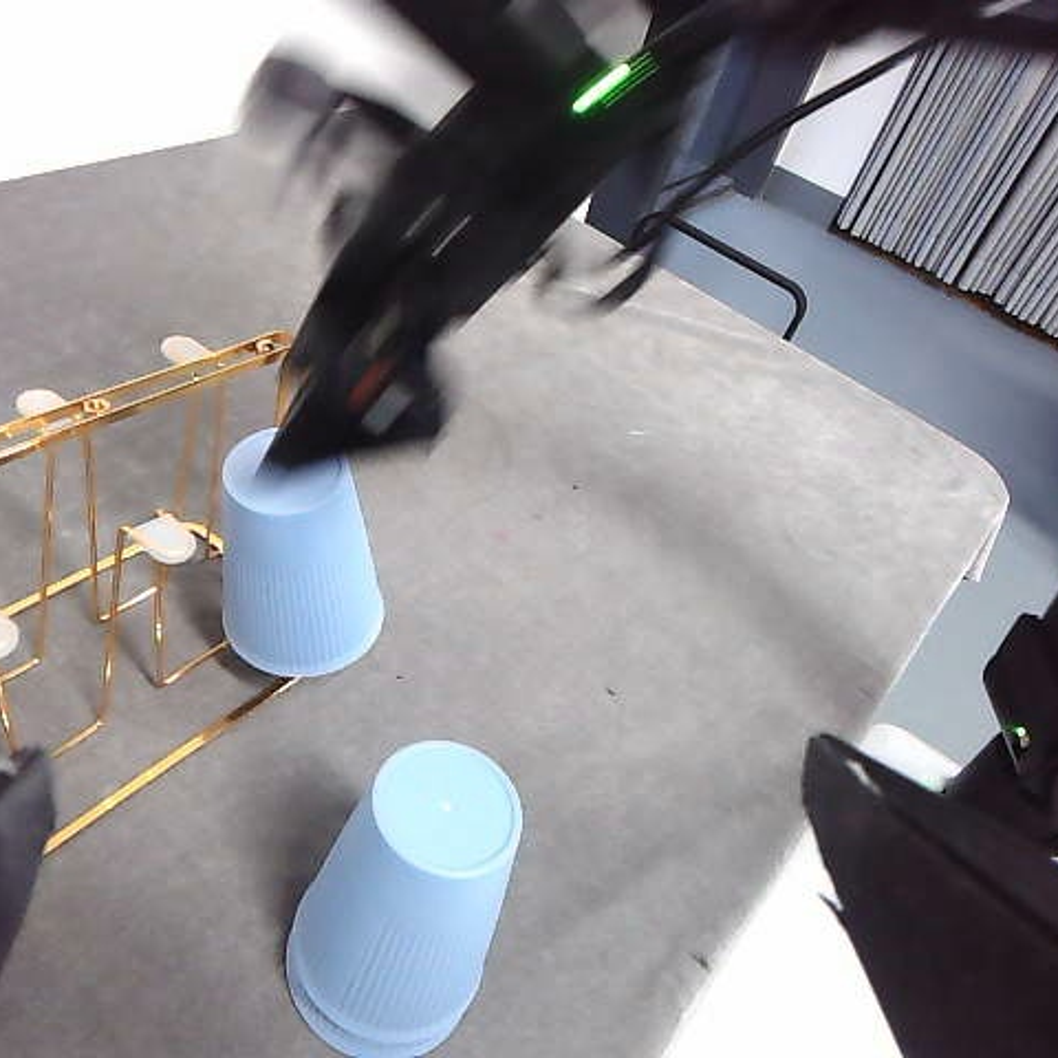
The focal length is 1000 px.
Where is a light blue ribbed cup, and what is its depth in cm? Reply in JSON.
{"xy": [397, 913], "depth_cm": 36.5}
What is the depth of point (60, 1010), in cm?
40.5
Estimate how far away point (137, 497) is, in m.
0.63
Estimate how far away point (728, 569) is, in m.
0.71
